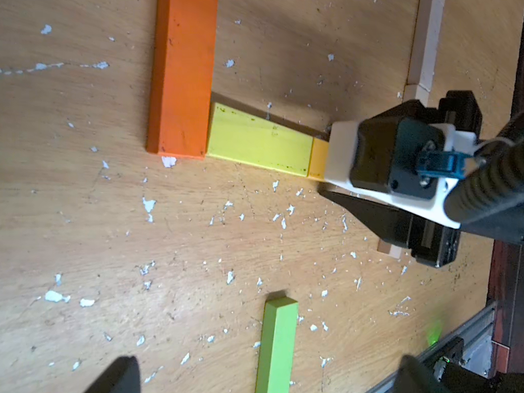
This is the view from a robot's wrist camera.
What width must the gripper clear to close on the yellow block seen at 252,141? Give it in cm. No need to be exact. It measures about 3 cm.
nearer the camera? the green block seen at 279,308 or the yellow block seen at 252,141 The yellow block, I think.
